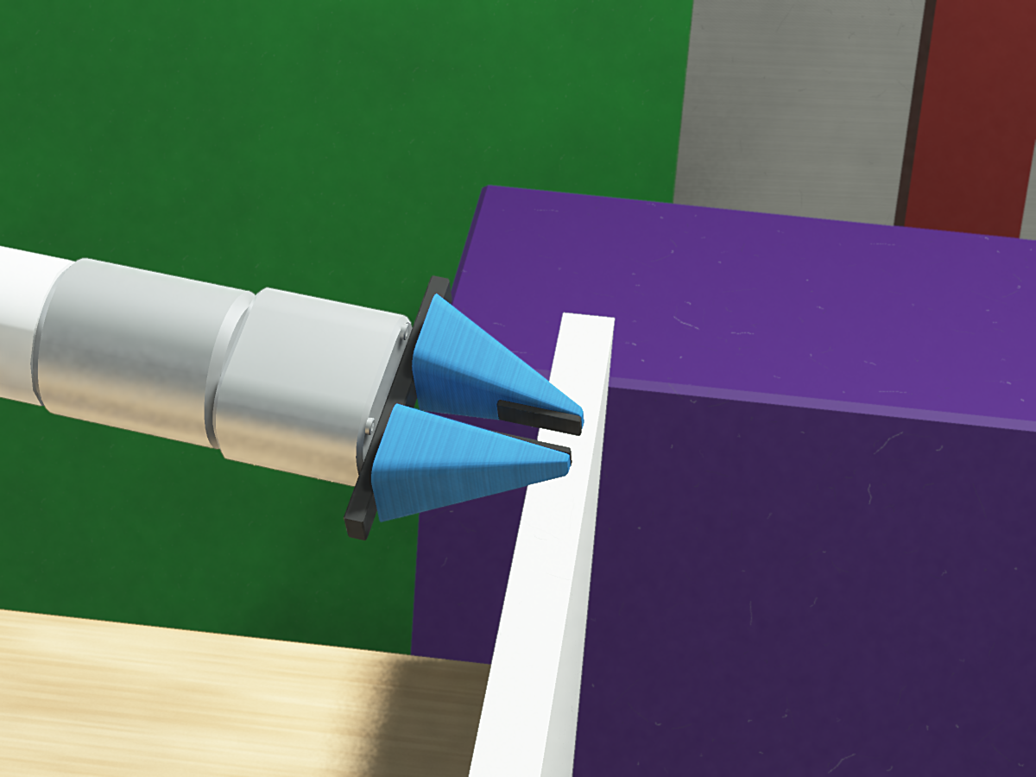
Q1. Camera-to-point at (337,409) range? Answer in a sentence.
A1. I'd say 77 cm.

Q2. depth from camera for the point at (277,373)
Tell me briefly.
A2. Estimated at 78 cm.

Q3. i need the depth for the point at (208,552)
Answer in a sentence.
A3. It's roughly 196 cm from the lens.

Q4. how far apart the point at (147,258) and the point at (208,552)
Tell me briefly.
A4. Somewhere around 24 cm.

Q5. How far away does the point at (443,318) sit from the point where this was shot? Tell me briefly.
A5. 79 cm from the camera.

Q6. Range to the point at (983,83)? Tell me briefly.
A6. About 200 cm from the camera.

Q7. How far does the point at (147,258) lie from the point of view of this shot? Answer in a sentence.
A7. It's about 186 cm away.

